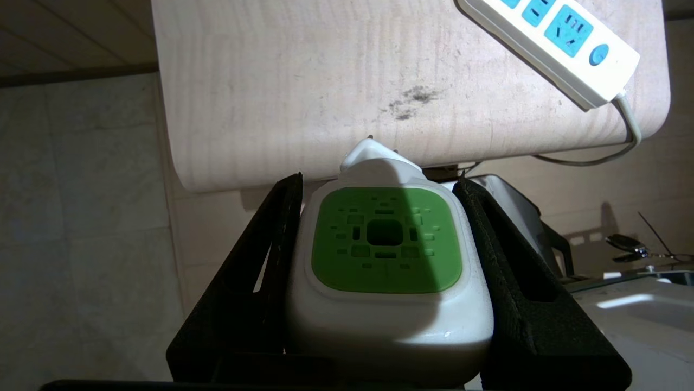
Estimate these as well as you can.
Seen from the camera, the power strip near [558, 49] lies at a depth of 30.4 cm.
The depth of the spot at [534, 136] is 34.3 cm.
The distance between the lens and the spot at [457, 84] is 32.9 cm.
